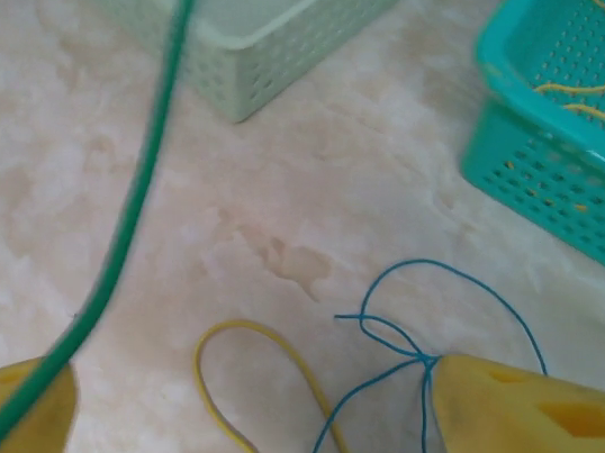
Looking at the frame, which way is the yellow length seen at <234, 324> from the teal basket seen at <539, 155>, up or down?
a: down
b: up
a
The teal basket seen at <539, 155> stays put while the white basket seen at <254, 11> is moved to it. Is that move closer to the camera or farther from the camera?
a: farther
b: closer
b
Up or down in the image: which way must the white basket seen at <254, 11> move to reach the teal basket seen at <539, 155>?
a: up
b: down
b
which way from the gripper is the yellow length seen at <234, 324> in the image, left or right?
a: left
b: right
a
